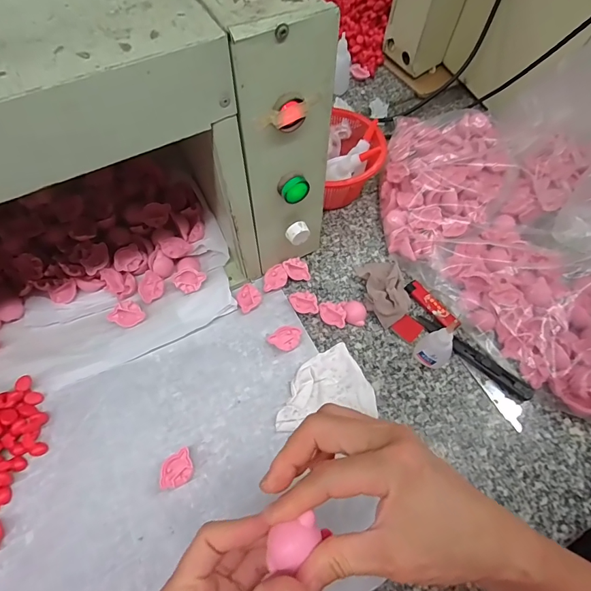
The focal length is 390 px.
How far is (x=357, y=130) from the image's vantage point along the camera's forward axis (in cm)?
54.8

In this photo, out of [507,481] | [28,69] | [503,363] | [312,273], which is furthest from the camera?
[312,273]

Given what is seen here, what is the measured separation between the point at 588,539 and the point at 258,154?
637 mm

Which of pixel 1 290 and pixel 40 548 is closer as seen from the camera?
pixel 40 548

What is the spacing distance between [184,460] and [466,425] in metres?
0.287

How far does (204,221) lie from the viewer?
0.475m

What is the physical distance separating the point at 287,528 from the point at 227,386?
230mm

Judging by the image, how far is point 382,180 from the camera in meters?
0.541

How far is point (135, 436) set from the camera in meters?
0.396

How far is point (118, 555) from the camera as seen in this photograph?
0.347 m

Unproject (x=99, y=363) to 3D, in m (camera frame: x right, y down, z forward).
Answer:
(-0.216, 0.075, 0.431)

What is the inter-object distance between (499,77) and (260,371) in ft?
1.932

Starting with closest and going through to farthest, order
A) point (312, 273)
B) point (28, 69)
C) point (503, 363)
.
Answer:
point (28, 69)
point (503, 363)
point (312, 273)

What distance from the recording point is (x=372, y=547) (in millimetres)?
190

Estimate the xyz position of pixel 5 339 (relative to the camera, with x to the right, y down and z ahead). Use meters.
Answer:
(-0.317, 0.048, 0.427)

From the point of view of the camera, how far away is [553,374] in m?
0.409

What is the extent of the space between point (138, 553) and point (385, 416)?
263 millimetres

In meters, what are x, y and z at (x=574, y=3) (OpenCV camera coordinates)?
(0.349, -0.365, 0.487)

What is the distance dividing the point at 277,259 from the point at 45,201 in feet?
0.926

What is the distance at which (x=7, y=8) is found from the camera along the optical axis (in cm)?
25.1

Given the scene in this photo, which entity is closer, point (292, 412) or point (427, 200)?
point (292, 412)

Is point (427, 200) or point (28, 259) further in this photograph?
point (427, 200)

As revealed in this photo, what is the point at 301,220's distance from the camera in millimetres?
440
